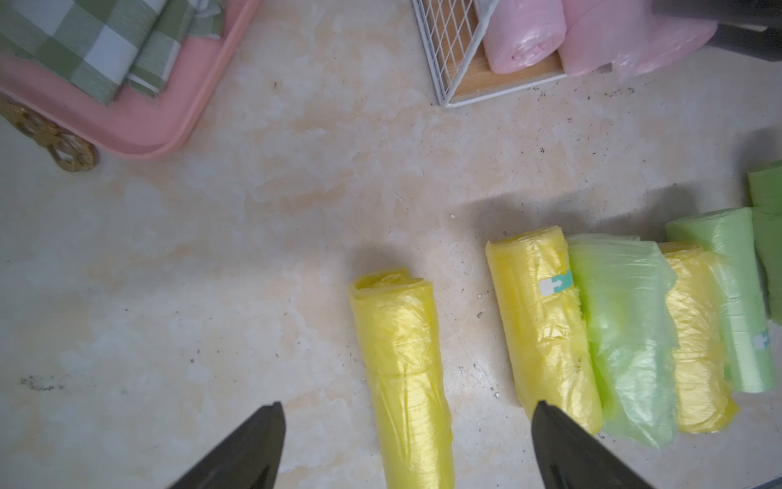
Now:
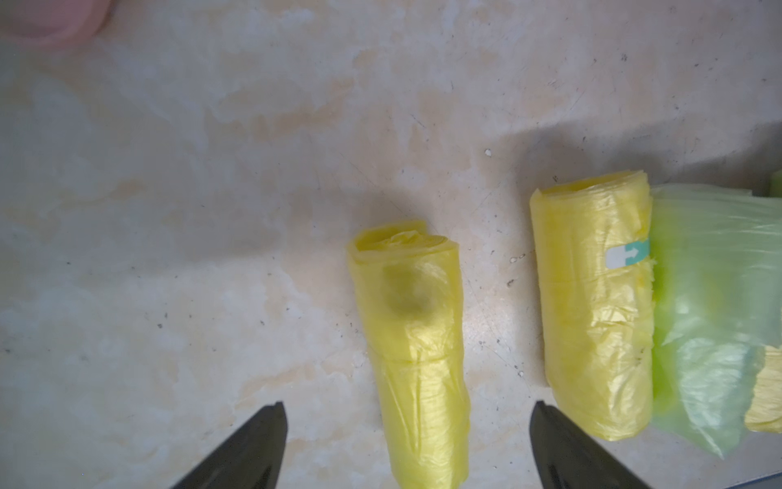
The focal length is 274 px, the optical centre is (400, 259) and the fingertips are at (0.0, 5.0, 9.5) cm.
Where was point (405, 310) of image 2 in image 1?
[392, 333]
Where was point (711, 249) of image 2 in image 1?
[612, 278]
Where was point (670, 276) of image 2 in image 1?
[591, 300]
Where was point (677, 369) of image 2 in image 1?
[611, 375]
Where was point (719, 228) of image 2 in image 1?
[613, 263]
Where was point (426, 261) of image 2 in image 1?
[407, 294]
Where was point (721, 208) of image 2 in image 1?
[613, 249]
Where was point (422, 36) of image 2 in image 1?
[401, 142]
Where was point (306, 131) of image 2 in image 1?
[318, 206]
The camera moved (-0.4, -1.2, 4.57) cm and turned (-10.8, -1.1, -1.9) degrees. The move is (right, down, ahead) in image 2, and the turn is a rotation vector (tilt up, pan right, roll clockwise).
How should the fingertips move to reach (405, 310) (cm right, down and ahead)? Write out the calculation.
Match in image 1: (392, 333)
Lens distortion: small, but non-square pixels can throw off triangulation
Depth by eye ≈ 12.4 cm
Right of the camera = (x − centre x) × depth / focal length = (405 − 400) × 12.4 / 274 = 0.2 cm
Down from the camera = (y − centre y) × depth / focal length = (310 − 259) × 12.4 / 274 = 2.3 cm
Offset = (right, down, depth) − fingertips = (0.2, 2.3, 12.4) − (0.0, 5.0, 9.5) = (0.2, -2.7, 2.9) cm
Between the fingers? no
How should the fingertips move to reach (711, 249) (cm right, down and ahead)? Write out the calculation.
Match in image 1: (612, 278)
Lens distortion: small
With the camera's turn undone = (612, 278) rotated by (10.8, 1.1, 1.9) degrees = (621, 233)
Shift in x = 621 − 711 = -90 px
Pixels from centre = 621 − 400 = 221 px
Depth = (focal length × move right − pixels from centre × move ahead) / shift = (274 × (-0.4) − 221 × 4.57) / (-90) = (-109.6 − 1009.97) / (-90) = -1119.57 / (-90) = 12.4 cm
Right of the camera = (x − centre x) × depth / focal length = (711 − 400) × 12.4 / 274 = 14.1 cm
Down from the camera = (y − centre y) × depth / focal length = (249 − 259) × 12.4 / 274 = -0.5 cm
Offset = (right, down, depth) − fingertips = (14.1, -0.5, 12.4) − (0.0, 5.0, 9.5) = (14.1, -5.5, 2.9) cm
Between the fingers? no
